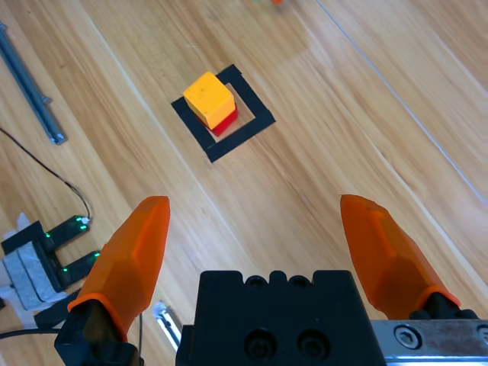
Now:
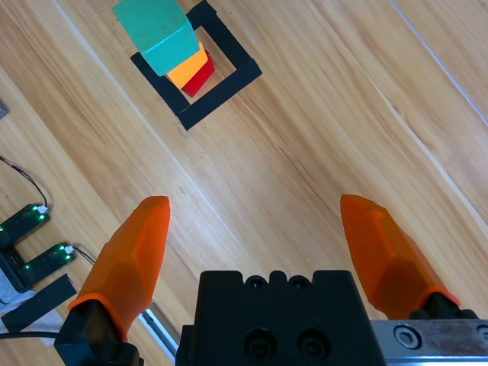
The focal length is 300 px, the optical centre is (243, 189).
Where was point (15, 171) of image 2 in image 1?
[66, 187]
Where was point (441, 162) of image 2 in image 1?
[421, 200]
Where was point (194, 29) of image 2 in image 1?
[224, 85]
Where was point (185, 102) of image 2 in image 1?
[212, 140]
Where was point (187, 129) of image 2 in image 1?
[212, 161]
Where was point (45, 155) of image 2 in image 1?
[92, 176]
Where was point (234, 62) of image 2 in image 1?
[254, 111]
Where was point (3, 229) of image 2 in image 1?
[49, 235]
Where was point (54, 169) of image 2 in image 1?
[98, 188]
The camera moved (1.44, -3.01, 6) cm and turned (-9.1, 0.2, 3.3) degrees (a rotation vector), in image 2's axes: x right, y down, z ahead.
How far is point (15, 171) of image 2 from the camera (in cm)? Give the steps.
Same point in image 1: (66, 187)
Lens distortion: small
Corrected for the turn = (66, 187) rotated by (9.1, -0.2, -3.3) degrees = (61, 149)
Parallax in x = 61 - 15 = 46 px
Pixels from centre = 61 - 243 = -182 px
Depth = (focal length * move right - pixels from centre * move ahead) / parallax = (300 * 1.44 - (-182) * 6) / 46 = (432 - (-1092)) / 46 = 1524 / 46 = 33.1 cm
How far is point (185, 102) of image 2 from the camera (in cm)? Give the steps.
Same point in image 1: (212, 140)
Lens distortion: small
Corrected for the turn = (212, 140) rotated by (9.1, -0.2, -3.3) degrees = (205, 91)
Parallax in x = 205 - 185 = 20 px
Pixels from centre = 205 - 243 = -38 px
Depth = (focal length * move right - pixels from centre * move ahead) / parallax = (300 * 1.44 - (-38) * 6) / 20 = (432 - (-228)) / 20 = 660 / 20 = 33.0 cm
